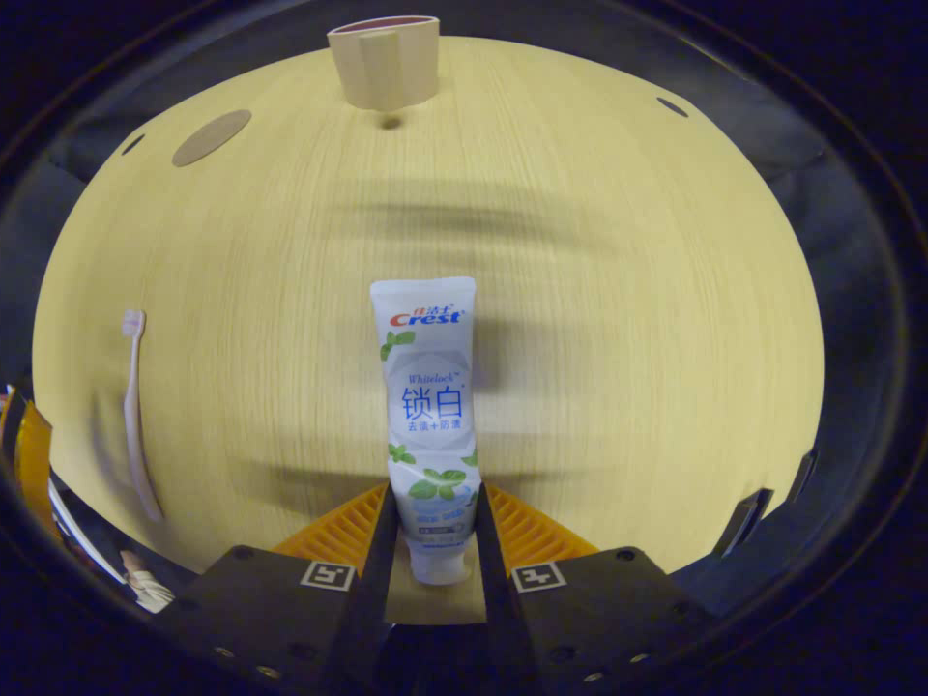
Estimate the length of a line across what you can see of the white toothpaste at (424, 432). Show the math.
Actual span ≈ 3.4 cm
Opposite edges: (388, 434), (475, 430)
Span in the image = √((475 − 388)² + (434 − 430)²) = 87 px
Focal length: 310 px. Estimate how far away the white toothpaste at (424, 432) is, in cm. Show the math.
Depth = focal length × actual span ÷ span in the image = 310 × 3.4 ÷ 87 = 12.1 cm
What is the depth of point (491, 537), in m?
0.090
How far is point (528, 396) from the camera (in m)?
0.141
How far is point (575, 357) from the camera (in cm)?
14.2
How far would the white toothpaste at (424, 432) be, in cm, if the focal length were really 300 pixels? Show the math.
Depth = focal length × actual span ÷ span in the image = 300 × 3.4 ÷ 87 = 11.7 cm
